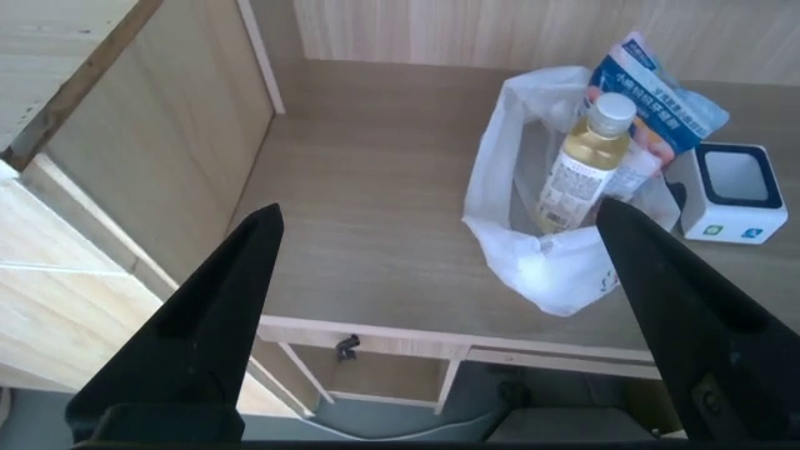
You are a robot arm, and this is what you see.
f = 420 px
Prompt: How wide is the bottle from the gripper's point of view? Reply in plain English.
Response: Something like 5.9 centimeters.

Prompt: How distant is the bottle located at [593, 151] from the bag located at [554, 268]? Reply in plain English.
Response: Around 12.8 centimeters.

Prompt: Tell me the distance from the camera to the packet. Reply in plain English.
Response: Its depth is about 44.5 centimeters.

